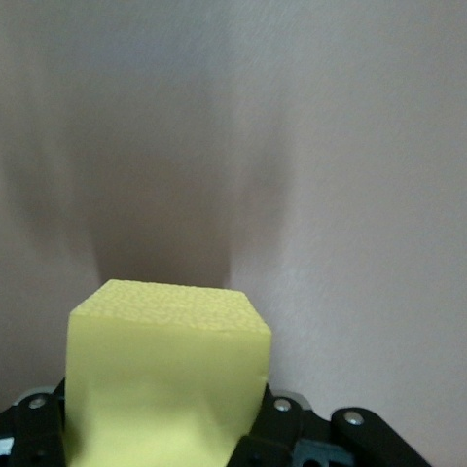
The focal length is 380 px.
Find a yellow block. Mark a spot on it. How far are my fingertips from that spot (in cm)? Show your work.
Where the fingertips would meet: pixel (170, 380), depth ≈ 16.4 cm
Yellow block: pixel (167, 369), depth ≈ 10.9 cm
Forward = object depth - fingertip depth = 10.9 - 16.4 = -5.5 cm
Right of the fingertips ≈ 0.3 cm
Down from the fingertips ≈ -2.4 cm
Distance = √(forward² + right² + down²) = √((-5.5)² + 0.3² + (-2.4)²) = 6.0 cm
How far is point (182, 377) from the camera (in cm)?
10.9
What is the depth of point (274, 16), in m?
0.171
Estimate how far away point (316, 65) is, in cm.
17.5
